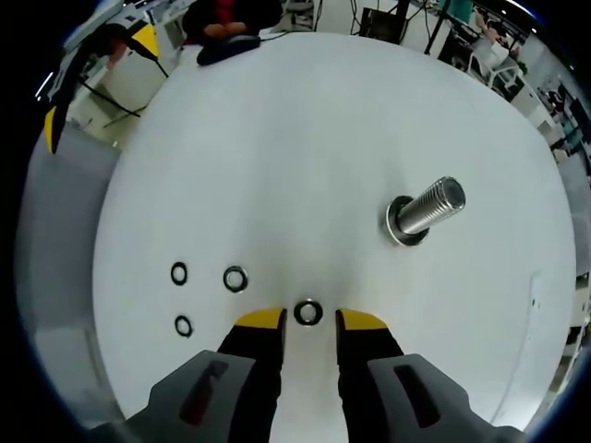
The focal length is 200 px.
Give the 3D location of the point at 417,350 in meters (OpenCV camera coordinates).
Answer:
(0.090, 0.097, 0.111)

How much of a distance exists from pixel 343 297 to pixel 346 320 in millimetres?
36

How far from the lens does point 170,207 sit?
0.144 metres

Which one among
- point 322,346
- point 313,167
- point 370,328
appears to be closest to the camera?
point 370,328

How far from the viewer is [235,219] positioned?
140 mm

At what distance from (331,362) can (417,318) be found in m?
0.072

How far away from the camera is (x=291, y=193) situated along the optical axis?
145 mm

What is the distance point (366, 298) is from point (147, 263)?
7.19 inches

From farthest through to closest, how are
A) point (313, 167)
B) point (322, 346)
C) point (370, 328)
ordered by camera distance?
point (313, 167) → point (322, 346) → point (370, 328)

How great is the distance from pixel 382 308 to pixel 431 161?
0.142 m

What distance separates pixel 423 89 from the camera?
18.5cm

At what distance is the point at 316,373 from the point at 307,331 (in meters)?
0.035

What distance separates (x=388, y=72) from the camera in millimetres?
192

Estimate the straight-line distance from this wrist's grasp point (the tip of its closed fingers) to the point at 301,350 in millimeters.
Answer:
26

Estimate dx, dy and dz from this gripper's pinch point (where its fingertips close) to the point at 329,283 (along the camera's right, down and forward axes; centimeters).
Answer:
(1.4, -2.3, 0.2)

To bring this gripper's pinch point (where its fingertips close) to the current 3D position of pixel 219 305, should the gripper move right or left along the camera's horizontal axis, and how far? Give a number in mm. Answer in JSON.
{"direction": "left", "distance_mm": 64}

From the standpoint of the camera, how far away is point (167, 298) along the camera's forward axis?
0.408ft

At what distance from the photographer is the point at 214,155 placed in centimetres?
15.6

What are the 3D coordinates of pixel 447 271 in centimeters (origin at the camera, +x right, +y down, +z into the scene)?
(11.9, 3.8, 12.6)

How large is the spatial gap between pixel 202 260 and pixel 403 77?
0.325 meters

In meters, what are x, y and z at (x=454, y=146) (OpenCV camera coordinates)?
(0.173, -0.091, 0.159)

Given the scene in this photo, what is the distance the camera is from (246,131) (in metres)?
0.162

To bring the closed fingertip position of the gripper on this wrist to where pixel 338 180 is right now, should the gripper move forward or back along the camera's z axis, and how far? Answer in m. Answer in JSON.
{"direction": "forward", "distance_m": 0.022}

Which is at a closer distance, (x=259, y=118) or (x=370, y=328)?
(x=370, y=328)

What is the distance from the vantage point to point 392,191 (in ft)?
0.474

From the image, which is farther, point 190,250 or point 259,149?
point 259,149

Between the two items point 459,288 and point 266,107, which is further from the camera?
point 266,107
